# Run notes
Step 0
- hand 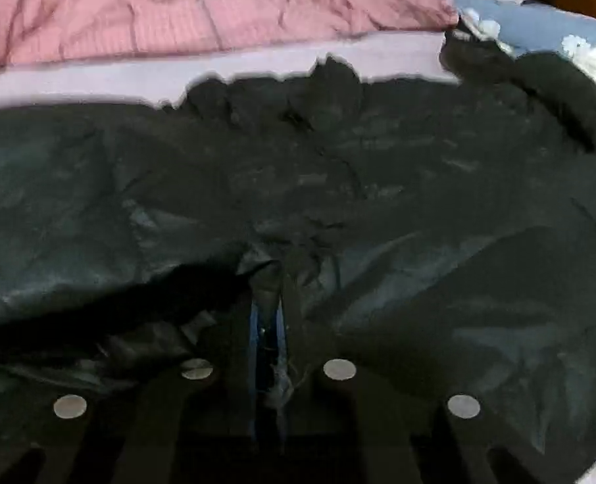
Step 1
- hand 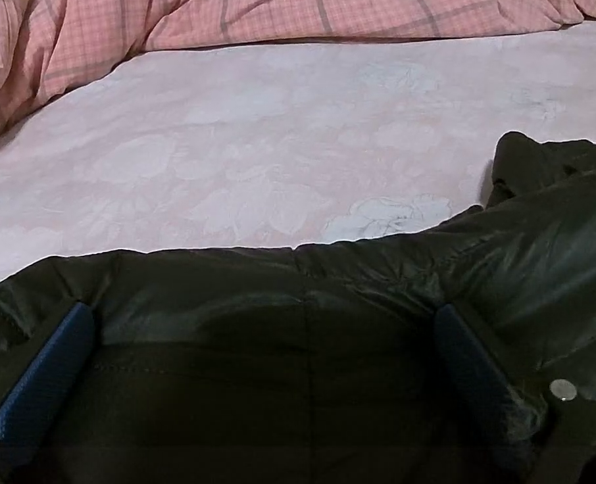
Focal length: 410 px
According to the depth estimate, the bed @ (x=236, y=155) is 26.8 cm from the camera.
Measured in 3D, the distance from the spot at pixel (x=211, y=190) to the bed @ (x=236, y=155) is 3.9 cm.
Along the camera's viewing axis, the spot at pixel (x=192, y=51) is 43.0 cm out.
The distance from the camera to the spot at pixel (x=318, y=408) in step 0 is 7.7 cm.
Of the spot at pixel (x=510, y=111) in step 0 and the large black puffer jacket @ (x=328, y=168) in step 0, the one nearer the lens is the large black puffer jacket @ (x=328, y=168) in step 0.
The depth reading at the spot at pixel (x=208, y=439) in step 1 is 9.2 cm.
